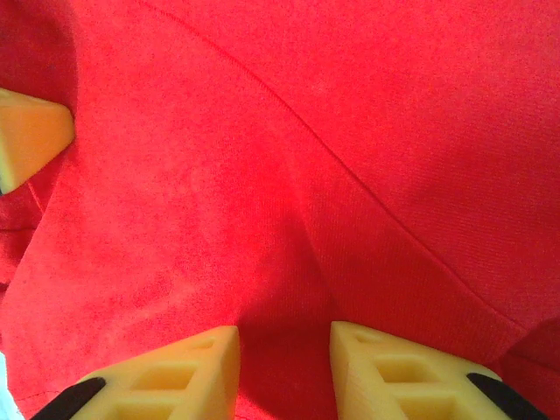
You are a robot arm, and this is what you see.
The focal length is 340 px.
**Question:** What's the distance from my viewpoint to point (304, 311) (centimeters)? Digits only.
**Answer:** 9.8

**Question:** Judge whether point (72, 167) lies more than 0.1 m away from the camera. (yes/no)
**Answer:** Yes

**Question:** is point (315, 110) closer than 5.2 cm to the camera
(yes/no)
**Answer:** No

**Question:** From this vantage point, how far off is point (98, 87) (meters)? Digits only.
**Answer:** 0.124

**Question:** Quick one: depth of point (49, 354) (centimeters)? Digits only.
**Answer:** 14.1

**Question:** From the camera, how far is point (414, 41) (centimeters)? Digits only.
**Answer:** 7.8

